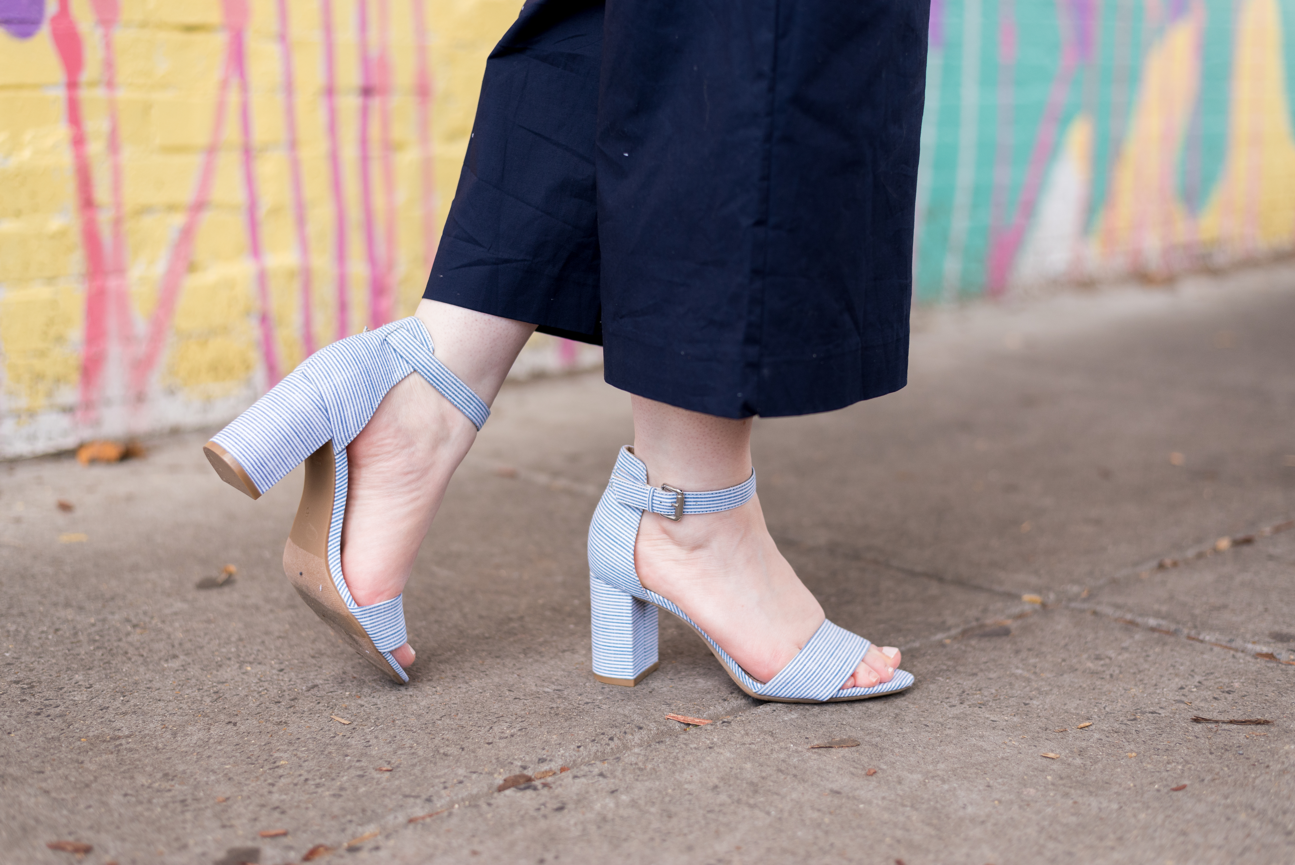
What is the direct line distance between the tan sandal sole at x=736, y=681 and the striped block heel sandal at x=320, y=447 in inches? 12.7
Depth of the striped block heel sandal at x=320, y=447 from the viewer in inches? 45.1
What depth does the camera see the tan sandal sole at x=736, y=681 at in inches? 47.3
